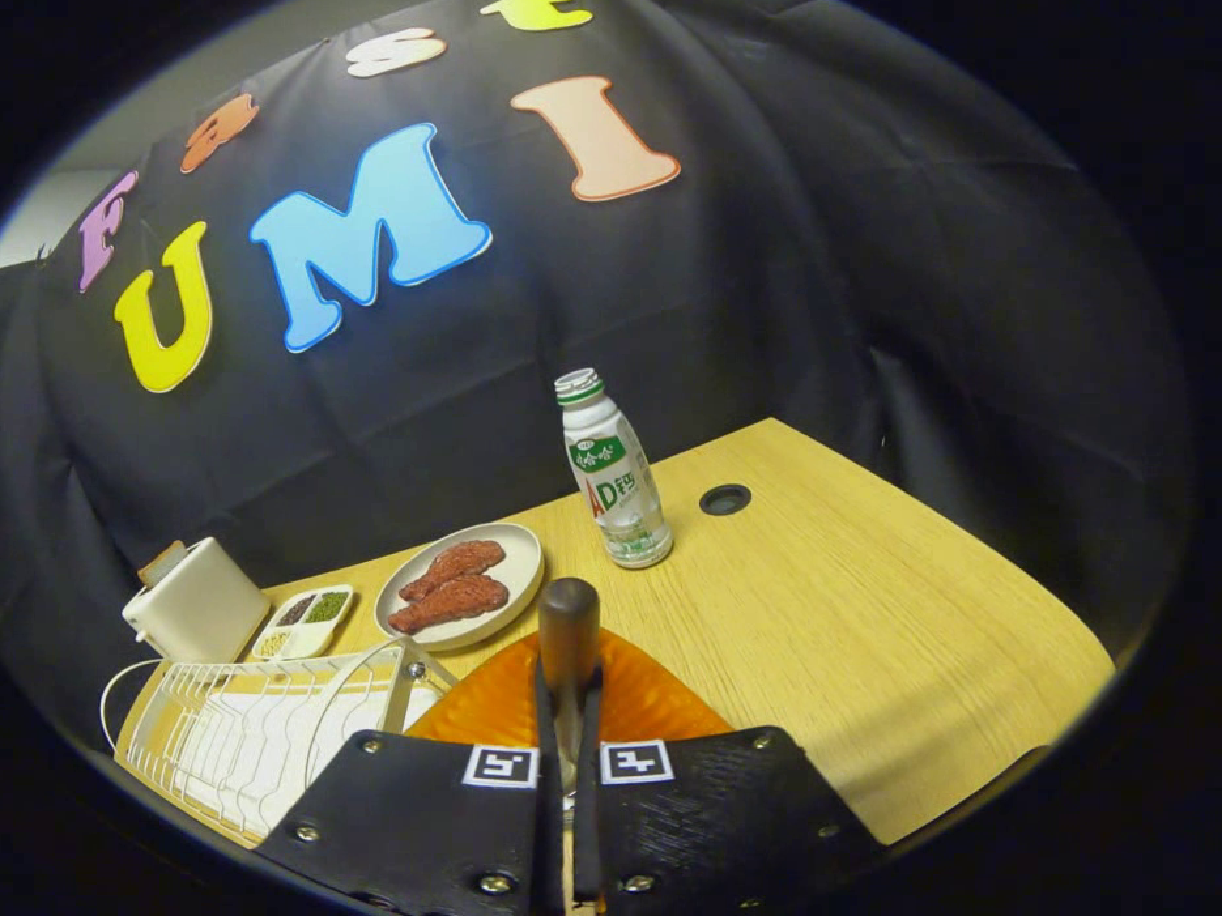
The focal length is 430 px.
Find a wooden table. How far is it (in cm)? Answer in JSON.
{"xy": [871, 629], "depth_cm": 20.2}
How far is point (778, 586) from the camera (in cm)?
27.9
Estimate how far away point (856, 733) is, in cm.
13.9
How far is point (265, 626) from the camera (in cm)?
44.2
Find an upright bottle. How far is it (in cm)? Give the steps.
Pixel: (616, 472)
Edge pixels: (576, 483), (644, 455)
Size in pixels = √((644 − 576)² + (483 − 455)²) = 74 px
Actual size ≈ 5.8 cm
Depth = focal length × actual size / size in pixels = 430 × 5.8 / 74 = 33.7 cm
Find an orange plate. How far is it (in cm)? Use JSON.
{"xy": [492, 701], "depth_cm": 9.3}
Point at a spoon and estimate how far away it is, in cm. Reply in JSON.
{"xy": [569, 622], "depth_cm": 9.2}
